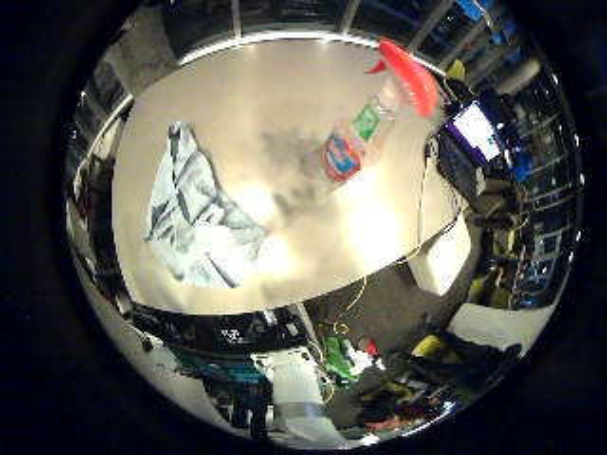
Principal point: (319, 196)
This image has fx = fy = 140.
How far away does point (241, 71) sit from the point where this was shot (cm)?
37.4 cm
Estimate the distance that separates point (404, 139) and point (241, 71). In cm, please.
64.3 cm
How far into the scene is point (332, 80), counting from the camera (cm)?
44.1 cm
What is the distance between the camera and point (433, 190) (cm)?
42.6 cm
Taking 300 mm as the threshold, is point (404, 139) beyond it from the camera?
Yes
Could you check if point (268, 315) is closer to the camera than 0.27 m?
No
